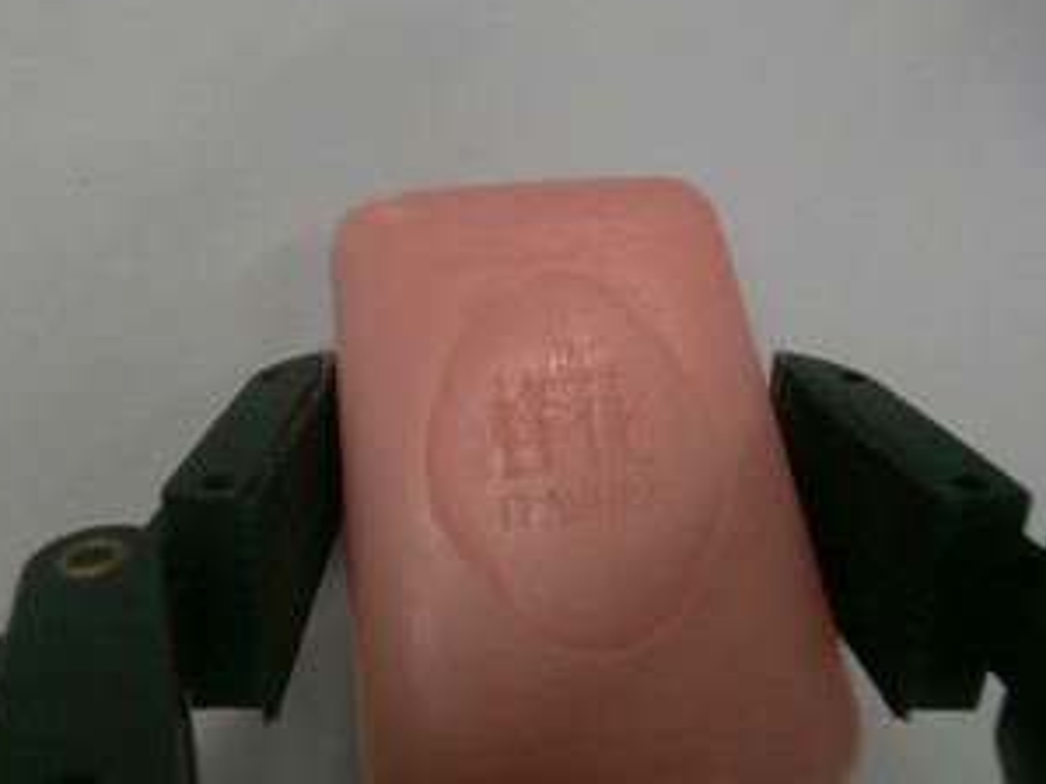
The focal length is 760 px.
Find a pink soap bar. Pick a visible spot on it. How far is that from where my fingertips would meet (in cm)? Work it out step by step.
Where the fingertips would meet: pixel (537, 414), depth ≈ 11.4 cm
Pink soap bar: pixel (599, 635), depth ≈ 7.3 cm
Ahead = object depth - fingertip depth = 7.3 - 11.4 = -4.1 cm
Right of the fingertips ≈ 0.3 cm
Down from the fingertips ≈ 1.8 cm
Straight-line distance = √(ahead² + right² + down²) = √((-4.1)² + 0.3² + 1.8²) = 4.5 cm
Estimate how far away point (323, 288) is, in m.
0.123
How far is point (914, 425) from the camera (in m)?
0.077
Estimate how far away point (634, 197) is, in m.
0.090
